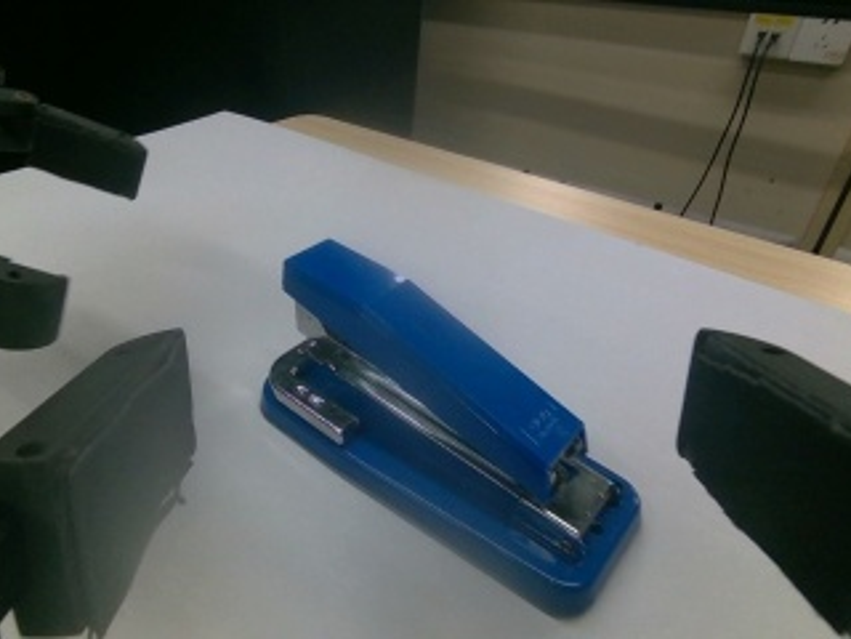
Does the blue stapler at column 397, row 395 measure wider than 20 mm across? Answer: Yes.
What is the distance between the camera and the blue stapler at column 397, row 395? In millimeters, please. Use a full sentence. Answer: The blue stapler at column 397, row 395 has a depth from the camera of 190 mm.
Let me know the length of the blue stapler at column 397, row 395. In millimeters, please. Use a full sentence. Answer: In real life, the blue stapler at column 397, row 395 is about 127 mm long.
